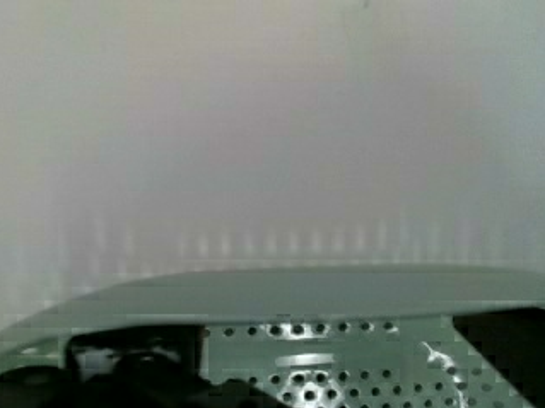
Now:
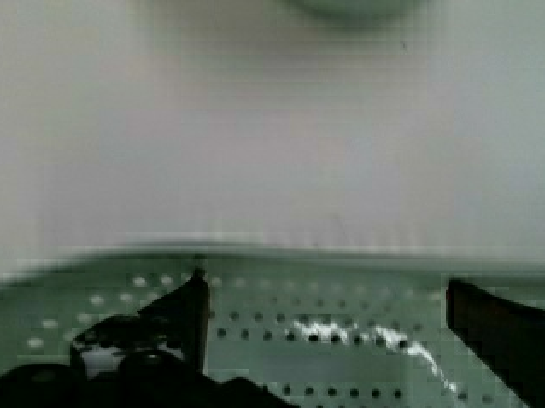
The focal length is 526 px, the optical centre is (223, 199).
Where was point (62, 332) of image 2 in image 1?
out of view
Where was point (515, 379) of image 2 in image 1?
on the gripper
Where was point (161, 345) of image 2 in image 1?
on the gripper
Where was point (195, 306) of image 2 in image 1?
on the gripper
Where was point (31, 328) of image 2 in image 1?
out of view
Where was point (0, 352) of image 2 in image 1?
out of view
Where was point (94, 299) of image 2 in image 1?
out of view
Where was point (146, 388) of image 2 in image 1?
on the gripper
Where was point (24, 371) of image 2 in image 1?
on the gripper
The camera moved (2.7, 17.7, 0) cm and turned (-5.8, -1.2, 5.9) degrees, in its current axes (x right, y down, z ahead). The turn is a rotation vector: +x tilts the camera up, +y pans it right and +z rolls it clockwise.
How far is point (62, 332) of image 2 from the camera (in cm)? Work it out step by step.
In image 1: out of view, so can't triangulate
Estimated depth: about 19.0 cm
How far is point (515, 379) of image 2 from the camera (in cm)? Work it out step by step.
In image 1: it moves with the camera, so can't triangulate
Estimated depth: about 13.5 cm
